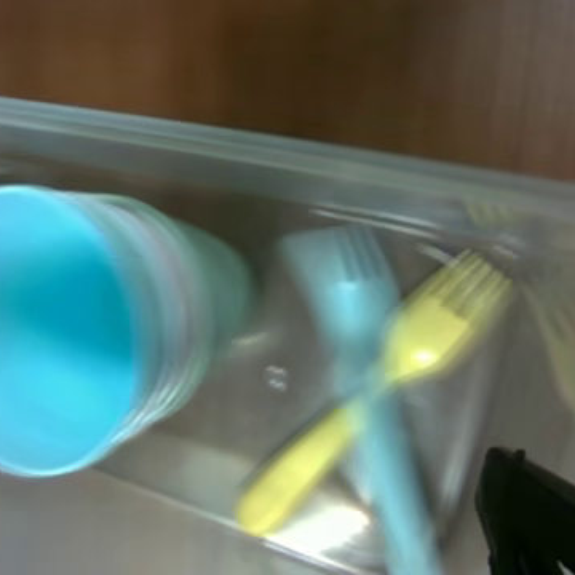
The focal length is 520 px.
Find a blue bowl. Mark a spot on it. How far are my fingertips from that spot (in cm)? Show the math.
Where the fingertips would meet: pixel (227, 472), depth ≈ 9.5 cm
Blue bowl: pixel (27, 329), depth ≈ 16.2 cm
Ahead = object depth − fingertip depth = 16.2 − 9.5 = 6.7 cm
Right of the fingertips ≈ -6.3 cm
Down from the fingertips ≈ -2.1 cm
Total distance = √(ahead² + right² + down²) = √(6.7² + (-6.3)² + (-2.1)²) = 9.4 cm
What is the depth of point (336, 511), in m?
0.24
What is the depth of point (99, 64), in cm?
25.6
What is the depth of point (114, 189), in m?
0.26
